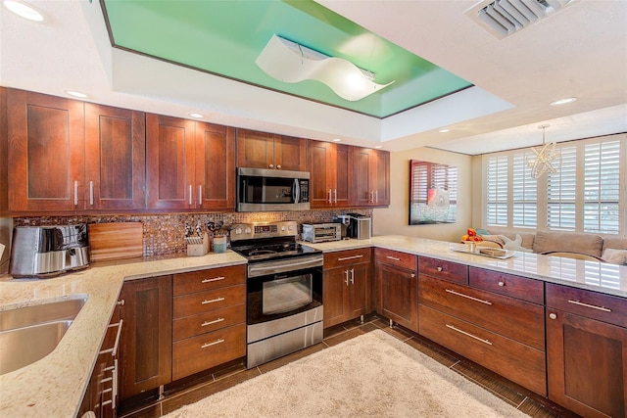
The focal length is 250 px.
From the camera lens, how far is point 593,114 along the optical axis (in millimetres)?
3037

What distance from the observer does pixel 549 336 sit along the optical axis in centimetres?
173

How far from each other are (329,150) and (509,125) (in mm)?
1908

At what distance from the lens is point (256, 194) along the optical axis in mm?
2590

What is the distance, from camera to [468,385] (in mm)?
2027

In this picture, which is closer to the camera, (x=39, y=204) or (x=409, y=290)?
(x=39, y=204)

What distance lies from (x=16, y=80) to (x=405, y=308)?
3.62 meters

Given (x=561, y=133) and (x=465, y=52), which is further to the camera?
(x=561, y=133)

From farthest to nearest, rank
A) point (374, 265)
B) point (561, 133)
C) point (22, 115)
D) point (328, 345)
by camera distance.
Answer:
1. point (561, 133)
2. point (374, 265)
3. point (328, 345)
4. point (22, 115)

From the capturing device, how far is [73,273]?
1.79 m

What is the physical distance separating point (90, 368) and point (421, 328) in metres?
2.67

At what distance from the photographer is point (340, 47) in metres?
1.95

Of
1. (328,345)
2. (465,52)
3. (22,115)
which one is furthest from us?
(328,345)

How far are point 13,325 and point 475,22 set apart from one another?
8.72 feet

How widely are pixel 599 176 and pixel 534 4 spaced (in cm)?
484

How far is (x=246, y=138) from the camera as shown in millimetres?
2561

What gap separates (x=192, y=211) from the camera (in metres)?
2.29

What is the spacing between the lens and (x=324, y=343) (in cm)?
264

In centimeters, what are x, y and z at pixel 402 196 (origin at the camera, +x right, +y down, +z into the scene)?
(152, -22, 430)

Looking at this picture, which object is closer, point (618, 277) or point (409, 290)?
point (618, 277)

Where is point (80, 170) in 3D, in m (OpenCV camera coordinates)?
(-1.73, -0.28, 1.86)

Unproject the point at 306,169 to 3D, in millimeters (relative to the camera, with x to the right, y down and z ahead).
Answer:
(-87, -465, 2967)

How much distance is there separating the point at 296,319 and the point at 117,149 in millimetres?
2152
